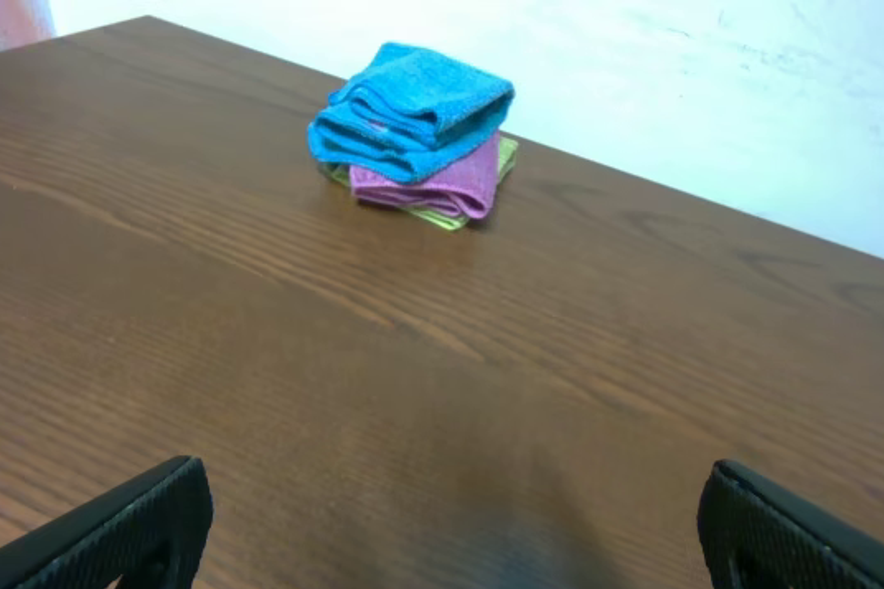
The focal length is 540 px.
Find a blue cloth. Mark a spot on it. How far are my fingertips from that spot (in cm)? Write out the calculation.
Where the fingertips would meet: at (445, 488), depth ≈ 9.5 cm
Blue cloth: at (419, 108), depth ≈ 38.3 cm
Forward = object depth − fingertip depth = 38.3 − 9.5 = 28.8 cm
Right of the fingertips ≈ -2.1 cm
Down from the fingertips ≈ -17.0 cm
Distance = √(forward² + right² + down²) = √(28.8² + (-2.1)² + (-17.0)²) = 33.5 cm
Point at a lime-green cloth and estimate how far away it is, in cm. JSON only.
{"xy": [335, 170], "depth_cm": 43.0}
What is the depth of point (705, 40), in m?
0.528
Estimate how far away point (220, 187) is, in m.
0.404
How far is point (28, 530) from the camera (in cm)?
20.6
